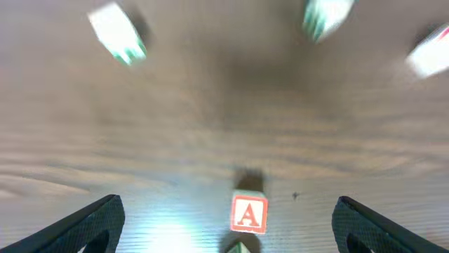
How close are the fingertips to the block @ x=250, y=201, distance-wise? Approx. 11.2 cm
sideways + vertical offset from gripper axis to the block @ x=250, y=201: Right: 2.2 cm, down: 7.5 cm
